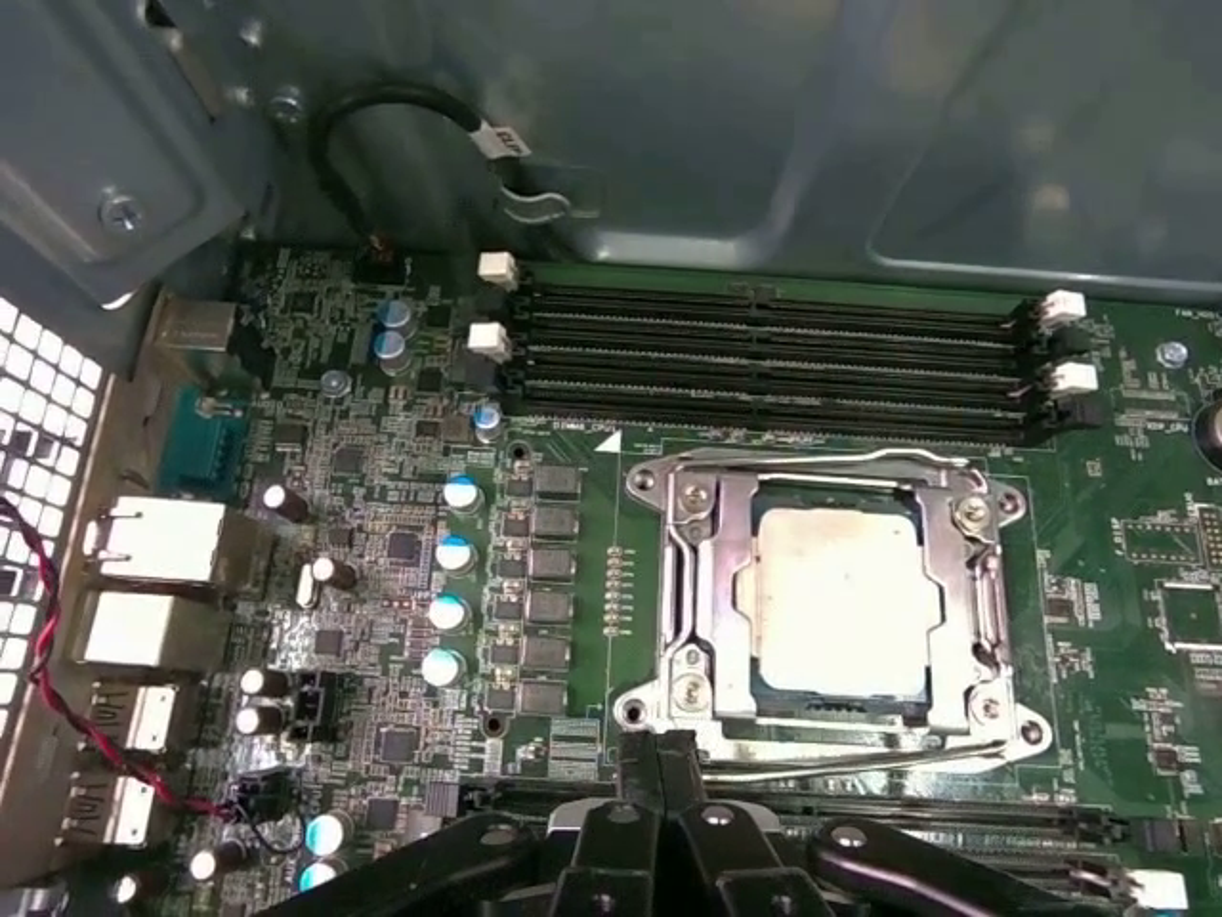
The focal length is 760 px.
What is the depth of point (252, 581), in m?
0.18
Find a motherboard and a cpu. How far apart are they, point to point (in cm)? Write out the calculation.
Motherboard: at (382, 574), depth ≈ 18.7 cm
Cpu: at (839, 608), depth ≈ 18.0 cm
Gap in the image plane ≈ 11.1 cm
Depth gap = 18.7 - 18.0 = 0.7 cm
Straight-line distance = sqrt(gap in the image plane^2 + depth gap^2) = sqrt(11.1^2 + 0.7^2) = 11.1 cm
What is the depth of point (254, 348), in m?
0.19
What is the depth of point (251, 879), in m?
0.17
